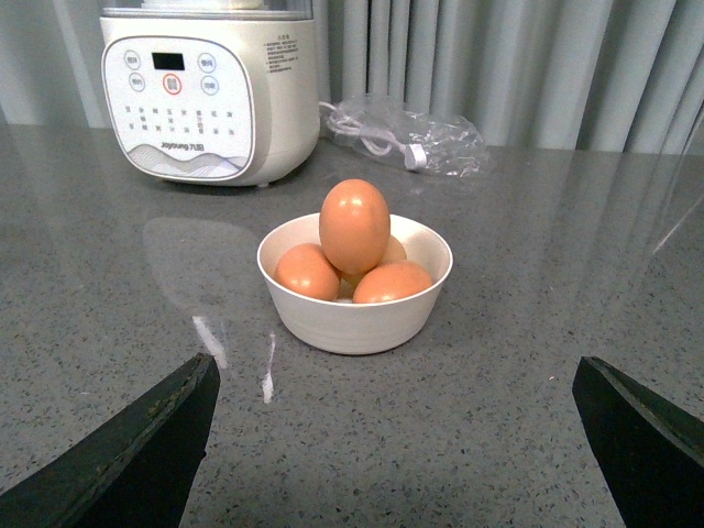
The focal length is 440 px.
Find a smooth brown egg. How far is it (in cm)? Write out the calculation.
Pixel: (399, 279)
Opposite edges: (354, 290), (427, 272)
Apparent span = √((427 - 354)² + (290 - 272)²) = 75 px
Physical span ≈ 4.5 cm
Depth = focal length × physical span / apparent span = 440 × 4.5 / 75 = 26.4 cm
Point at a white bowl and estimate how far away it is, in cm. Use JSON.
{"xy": [338, 327], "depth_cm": 23.4}
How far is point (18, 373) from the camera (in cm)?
24.1
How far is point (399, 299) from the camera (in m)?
0.226
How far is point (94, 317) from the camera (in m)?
0.285
